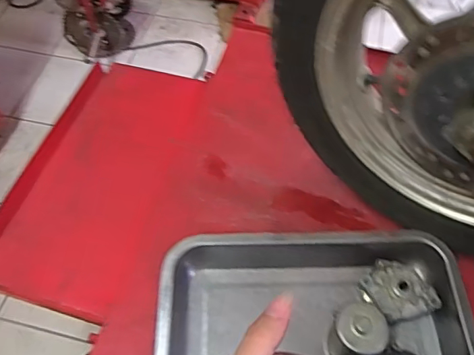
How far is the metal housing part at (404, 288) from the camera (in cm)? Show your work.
Endpoints: (359, 293), (437, 293)
Actual span ≈ 8.4 cm
Span in the image = 437 - 359 = 78 px
Focal length ≈ 490 px
Distance from the camera = focal length × actual span / span in the image = 490 × 8.4 / 78 = 52.8 cm
